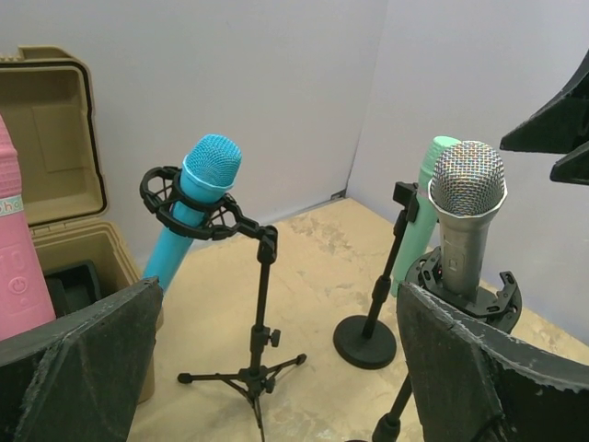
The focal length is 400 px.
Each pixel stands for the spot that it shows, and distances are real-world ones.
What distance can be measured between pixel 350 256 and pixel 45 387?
2.749ft

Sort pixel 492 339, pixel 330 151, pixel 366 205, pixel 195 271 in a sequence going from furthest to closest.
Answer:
pixel 366 205
pixel 330 151
pixel 195 271
pixel 492 339

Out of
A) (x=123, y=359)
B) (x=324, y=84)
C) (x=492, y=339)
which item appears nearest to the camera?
(x=492, y=339)

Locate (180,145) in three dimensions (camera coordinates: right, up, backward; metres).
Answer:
(-0.209, 0.138, -0.731)

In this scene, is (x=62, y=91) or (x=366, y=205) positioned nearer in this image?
(x=62, y=91)

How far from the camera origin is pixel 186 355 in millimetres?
624

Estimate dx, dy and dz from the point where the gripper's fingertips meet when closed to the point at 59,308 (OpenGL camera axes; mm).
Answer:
(-166, -38, -140)

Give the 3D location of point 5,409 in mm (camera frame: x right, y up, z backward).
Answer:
(-50, -33, -68)

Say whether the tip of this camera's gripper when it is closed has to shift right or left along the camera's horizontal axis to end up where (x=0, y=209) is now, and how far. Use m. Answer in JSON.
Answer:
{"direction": "left", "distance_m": 0.154}

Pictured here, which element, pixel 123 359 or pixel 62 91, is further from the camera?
pixel 62 91

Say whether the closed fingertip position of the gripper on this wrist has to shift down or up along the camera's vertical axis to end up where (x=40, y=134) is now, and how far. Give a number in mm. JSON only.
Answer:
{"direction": "up", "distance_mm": 140}

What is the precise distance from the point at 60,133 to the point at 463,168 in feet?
1.73

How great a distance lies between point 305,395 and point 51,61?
0.56m

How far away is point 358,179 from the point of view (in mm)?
1129

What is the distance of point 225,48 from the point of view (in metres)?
0.69

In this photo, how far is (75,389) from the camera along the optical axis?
0.09 m

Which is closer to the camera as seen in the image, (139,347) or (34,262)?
(139,347)

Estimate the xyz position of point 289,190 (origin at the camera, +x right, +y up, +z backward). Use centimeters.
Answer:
(-1.3, 7.7, -100.1)

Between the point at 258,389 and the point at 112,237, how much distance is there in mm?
303

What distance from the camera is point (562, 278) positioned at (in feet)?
2.53

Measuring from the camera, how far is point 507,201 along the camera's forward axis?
81.9cm

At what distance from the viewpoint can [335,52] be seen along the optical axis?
86.6 cm

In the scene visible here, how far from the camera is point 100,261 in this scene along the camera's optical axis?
60.9 cm

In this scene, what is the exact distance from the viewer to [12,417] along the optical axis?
0.230ft

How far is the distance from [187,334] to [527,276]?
0.70 m

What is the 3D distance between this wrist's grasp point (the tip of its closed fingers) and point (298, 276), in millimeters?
675

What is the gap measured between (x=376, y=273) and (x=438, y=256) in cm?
48.4
